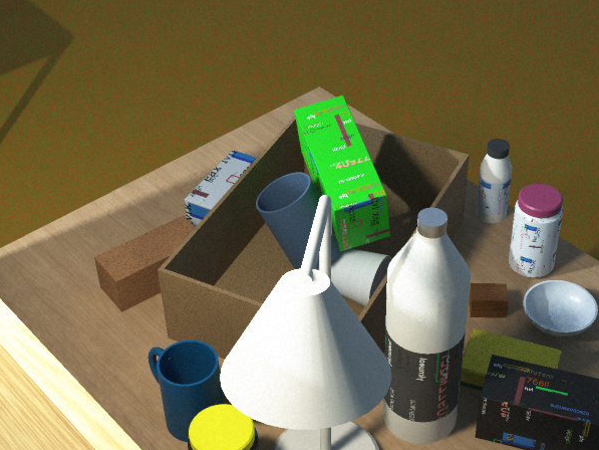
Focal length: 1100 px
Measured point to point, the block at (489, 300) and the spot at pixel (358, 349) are 0.57 m apart.
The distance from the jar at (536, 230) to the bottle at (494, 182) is 0.13 m.
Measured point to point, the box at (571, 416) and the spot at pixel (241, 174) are 0.59 m apart.
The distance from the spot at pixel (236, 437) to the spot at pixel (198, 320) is 0.23 m.
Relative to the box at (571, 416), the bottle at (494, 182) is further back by 0.31 m.
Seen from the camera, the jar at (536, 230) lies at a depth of 1.42 m.
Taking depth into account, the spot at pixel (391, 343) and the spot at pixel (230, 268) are 0.37 m apart.
